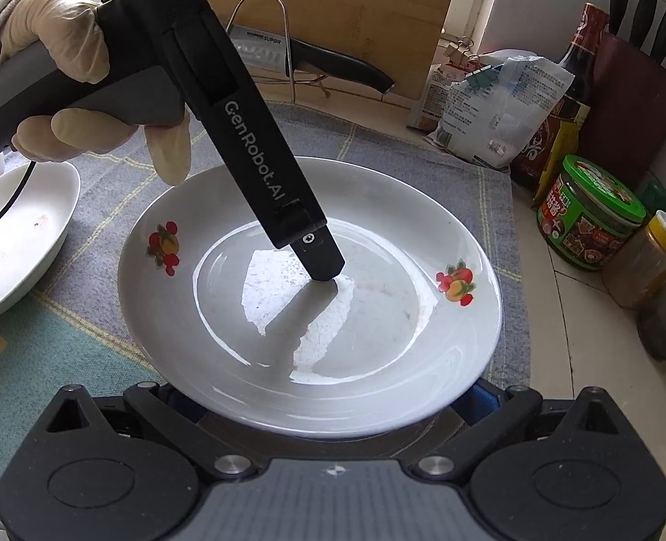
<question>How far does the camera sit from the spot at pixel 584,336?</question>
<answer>I'd say 22.8 cm.</answer>
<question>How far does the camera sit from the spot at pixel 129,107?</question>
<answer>I'd say 12.4 cm.</answer>
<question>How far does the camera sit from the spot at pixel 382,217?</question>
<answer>I'd say 19.9 cm.</answer>
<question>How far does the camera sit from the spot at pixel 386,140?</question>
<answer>I'd say 36.3 cm.</answer>
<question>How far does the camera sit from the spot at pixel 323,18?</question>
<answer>I'd say 32.0 cm.</answer>
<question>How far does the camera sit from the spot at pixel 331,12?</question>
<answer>I'd say 31.4 cm.</answer>
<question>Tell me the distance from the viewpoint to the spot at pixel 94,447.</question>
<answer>Around 4.9 cm.</answer>
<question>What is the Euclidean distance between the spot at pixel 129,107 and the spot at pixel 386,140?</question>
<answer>Just about 29.0 cm.</answer>
